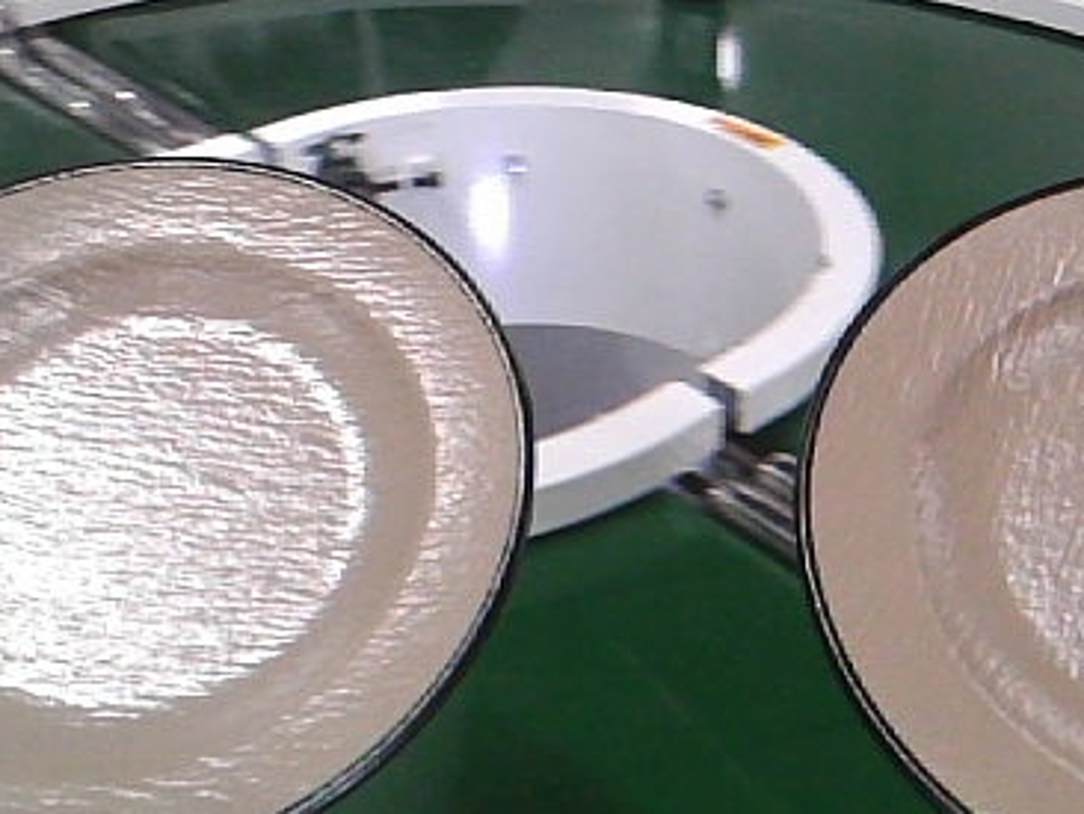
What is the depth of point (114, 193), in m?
0.475
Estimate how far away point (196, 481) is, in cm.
43.6
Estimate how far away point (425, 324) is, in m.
0.457
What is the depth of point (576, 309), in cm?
138.3
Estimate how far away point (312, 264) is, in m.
0.470
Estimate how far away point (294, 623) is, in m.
0.411
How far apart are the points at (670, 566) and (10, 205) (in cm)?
44.0
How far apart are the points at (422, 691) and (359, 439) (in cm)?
9.3
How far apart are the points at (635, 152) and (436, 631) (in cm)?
93.0
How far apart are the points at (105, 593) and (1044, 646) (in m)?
0.261
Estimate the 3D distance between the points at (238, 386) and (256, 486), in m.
0.037
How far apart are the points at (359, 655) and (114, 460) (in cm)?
10.5
